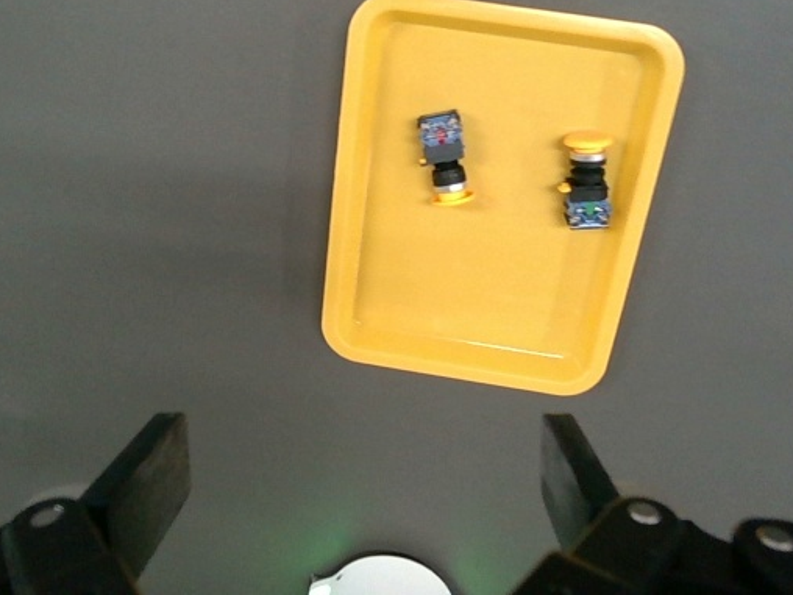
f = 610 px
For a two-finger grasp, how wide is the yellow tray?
26.4 cm
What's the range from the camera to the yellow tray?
57.3 cm
